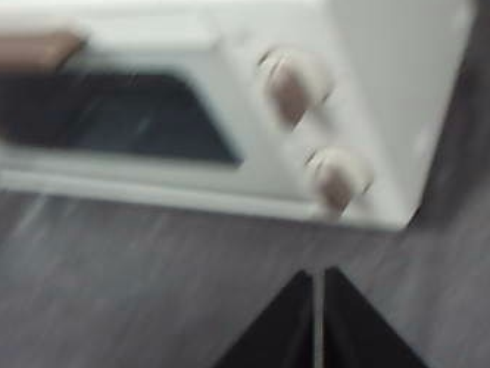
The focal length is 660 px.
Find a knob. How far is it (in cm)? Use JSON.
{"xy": [297, 83], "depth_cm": 31.0}
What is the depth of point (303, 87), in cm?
31.2
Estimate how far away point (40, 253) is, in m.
0.52
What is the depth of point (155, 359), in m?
0.42
